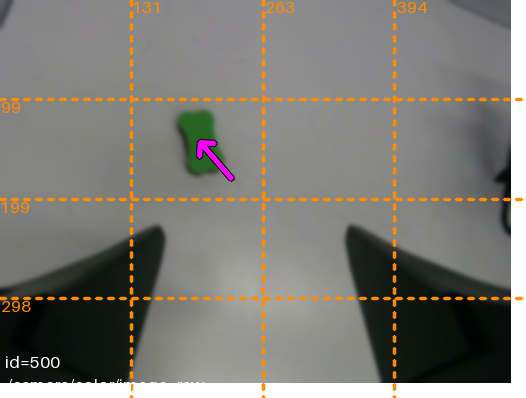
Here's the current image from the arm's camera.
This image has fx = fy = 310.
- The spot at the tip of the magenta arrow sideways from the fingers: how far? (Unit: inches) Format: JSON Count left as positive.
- {"left_in": 2.5}
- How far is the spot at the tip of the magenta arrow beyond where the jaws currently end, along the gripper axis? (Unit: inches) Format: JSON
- {"answer_in": 7.5}
